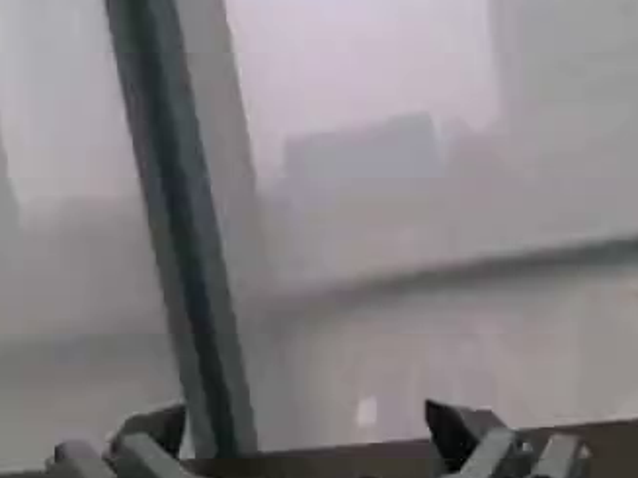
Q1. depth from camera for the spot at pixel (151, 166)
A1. 88.9 cm

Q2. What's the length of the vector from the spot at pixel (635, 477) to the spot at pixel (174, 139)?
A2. 67.1 cm

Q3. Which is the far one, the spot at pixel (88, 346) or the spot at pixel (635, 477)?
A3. The spot at pixel (88, 346)

